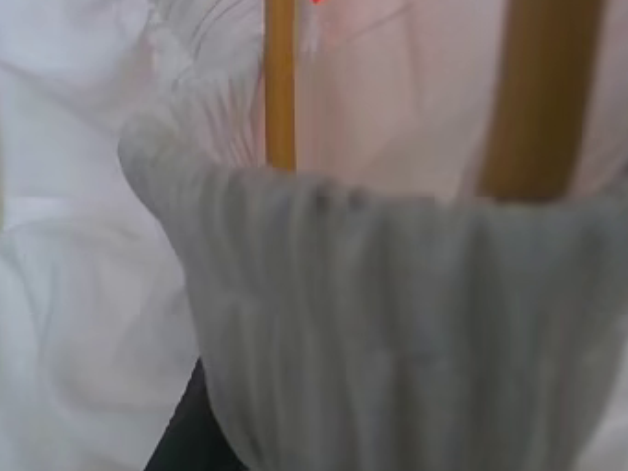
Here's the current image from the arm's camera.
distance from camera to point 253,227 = 9.1 centimeters.
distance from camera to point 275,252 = 8.8 centimeters.
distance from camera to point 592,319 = 9.5 centimeters.
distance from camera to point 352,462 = 6.9 centimeters.
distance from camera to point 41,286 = 17.6 centimeters.
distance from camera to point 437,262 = 8.3 centimeters.
